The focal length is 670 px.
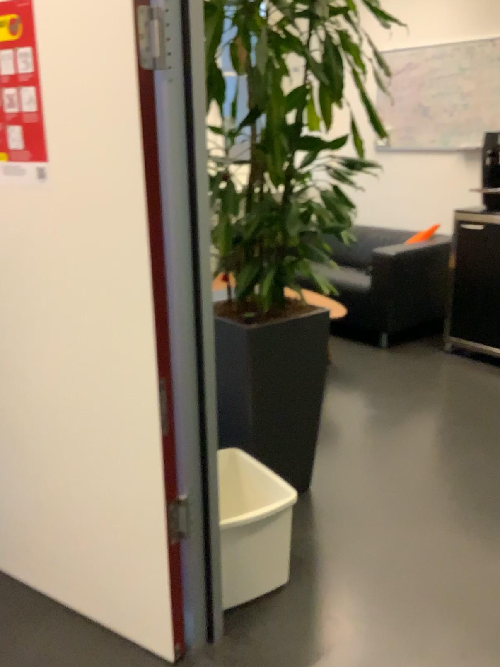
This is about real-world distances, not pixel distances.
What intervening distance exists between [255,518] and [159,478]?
459mm

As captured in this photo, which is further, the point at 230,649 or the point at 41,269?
the point at 230,649

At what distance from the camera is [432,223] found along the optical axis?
479cm

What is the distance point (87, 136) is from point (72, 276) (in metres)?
0.33

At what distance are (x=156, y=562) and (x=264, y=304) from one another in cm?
100

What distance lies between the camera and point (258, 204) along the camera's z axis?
2285 millimetres

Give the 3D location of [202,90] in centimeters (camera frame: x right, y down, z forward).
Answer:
(-15, -75, 207)

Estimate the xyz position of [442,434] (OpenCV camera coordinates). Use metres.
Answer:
(0.91, 0.48, 3.16)

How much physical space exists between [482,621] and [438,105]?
3612 mm

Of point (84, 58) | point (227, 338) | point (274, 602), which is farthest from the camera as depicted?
point (227, 338)

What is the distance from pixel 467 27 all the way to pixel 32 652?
4306 millimetres

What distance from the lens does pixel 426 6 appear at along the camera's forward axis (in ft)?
14.8

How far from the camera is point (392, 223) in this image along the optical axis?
4966mm

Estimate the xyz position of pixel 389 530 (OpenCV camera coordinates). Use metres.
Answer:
(0.50, 0.71, 2.39)

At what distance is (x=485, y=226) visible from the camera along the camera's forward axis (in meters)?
3.86

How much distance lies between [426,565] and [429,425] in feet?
3.77

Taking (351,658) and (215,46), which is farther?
(215,46)

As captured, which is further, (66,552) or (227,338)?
(227,338)

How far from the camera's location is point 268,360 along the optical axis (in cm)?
234

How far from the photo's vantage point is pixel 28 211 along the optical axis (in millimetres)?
1651

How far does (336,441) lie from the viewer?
10.2 ft

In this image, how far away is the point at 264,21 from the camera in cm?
215

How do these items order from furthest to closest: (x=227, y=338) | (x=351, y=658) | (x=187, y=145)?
(x=227, y=338)
(x=351, y=658)
(x=187, y=145)
